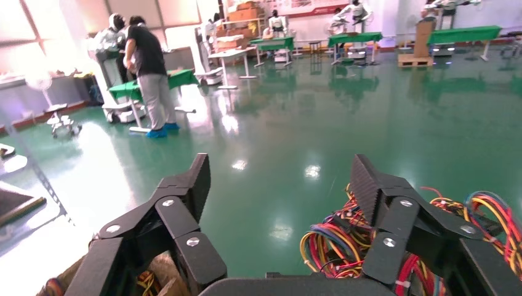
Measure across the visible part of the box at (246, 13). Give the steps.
Real size: about 96.5 cm
Opposite edges: (228, 17), (259, 12)
Size in the image = sqrt((259 - 228)^2 + (17 - 12)^2) = 31 px
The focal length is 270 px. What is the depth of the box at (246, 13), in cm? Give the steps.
Depth = focal length * real size / size in the image = 270 * 96.5 / 31 = 840.5 cm
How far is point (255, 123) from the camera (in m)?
3.77
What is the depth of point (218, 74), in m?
6.71
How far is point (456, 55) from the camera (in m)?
6.17
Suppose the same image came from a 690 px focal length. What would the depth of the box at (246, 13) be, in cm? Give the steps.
Depth = focal length * real size / size in the image = 690 * 96.5 / 31 = 2147.9 cm
